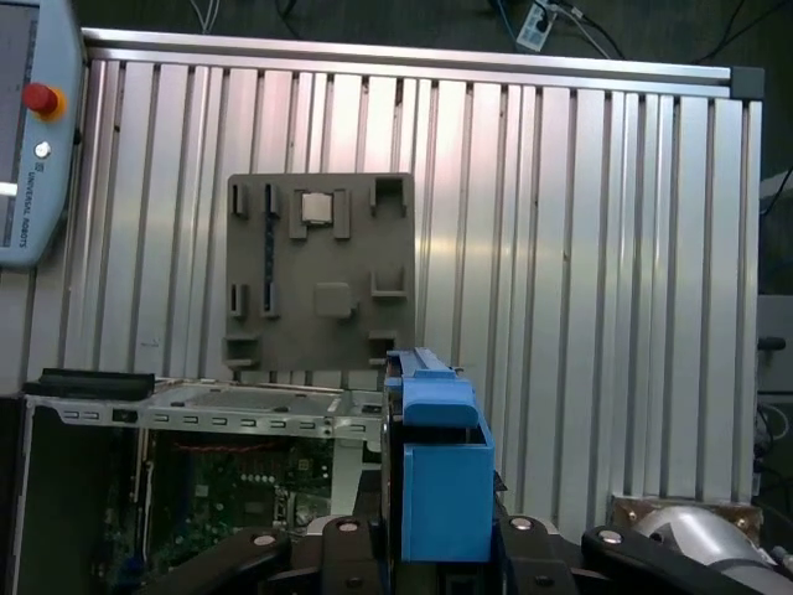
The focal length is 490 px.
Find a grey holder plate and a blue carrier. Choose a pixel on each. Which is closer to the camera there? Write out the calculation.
Grey holder plate: pixel (320, 267), depth ≈ 54.2 cm
Blue carrier: pixel (440, 477), depth ≈ 11.3 cm
Compare the depths: 11.3 < 54.2
Answer: blue carrier
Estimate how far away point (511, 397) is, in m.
0.544
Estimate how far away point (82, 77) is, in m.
0.540
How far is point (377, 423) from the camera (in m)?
0.370
